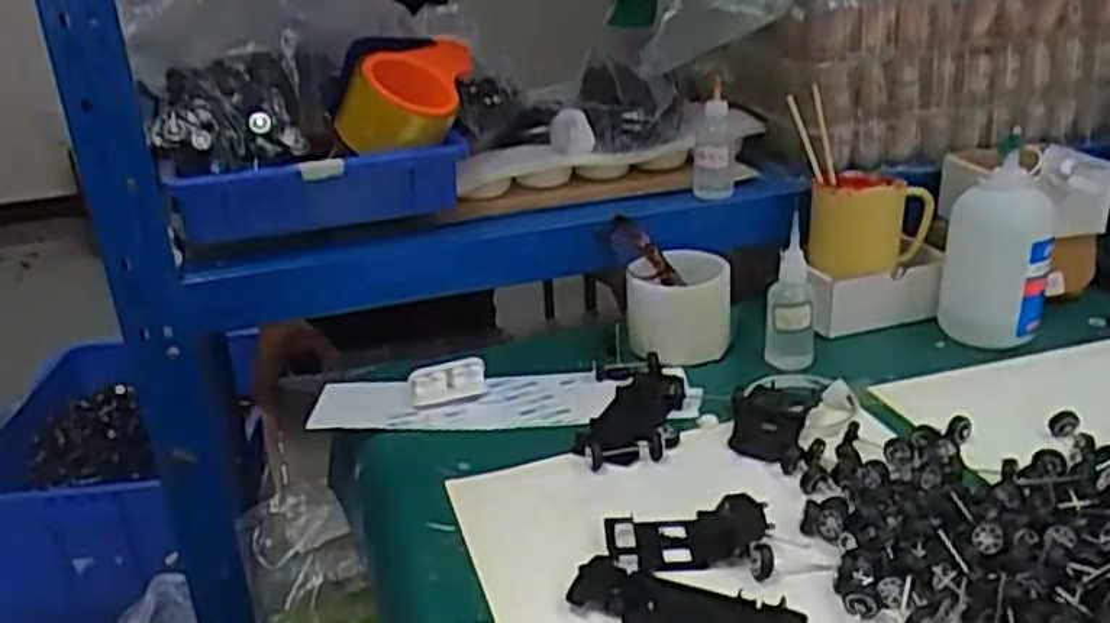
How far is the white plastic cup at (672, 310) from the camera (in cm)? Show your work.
Edge pixels: (678, 248), (678, 365)
Actual span ≈ 10.0 cm
Apparent span = 365 − 248 = 117 px
Focal length ≈ 930 px
Depth = focal length × actual span / apparent span = 930 × 10.0 / 117 = 79.5 cm
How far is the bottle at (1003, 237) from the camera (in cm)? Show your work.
Edge pixels: (1016, 126), (987, 349)
Actual span ≈ 18.4 cm
Apparent span = √((1016 − 987)² + (349 − 126)²) = 225 px
Depth = focal length × actual span / apparent span = 930 × 18.4 / 225 = 76.1 cm
